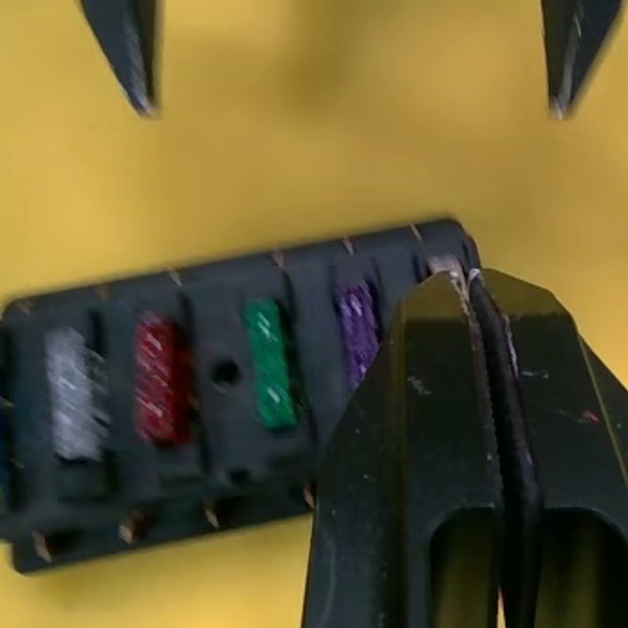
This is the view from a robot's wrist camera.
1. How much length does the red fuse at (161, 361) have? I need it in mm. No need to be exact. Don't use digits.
Twenty millimetres
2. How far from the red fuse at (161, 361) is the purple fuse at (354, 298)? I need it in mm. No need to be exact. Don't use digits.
Thirty-three millimetres
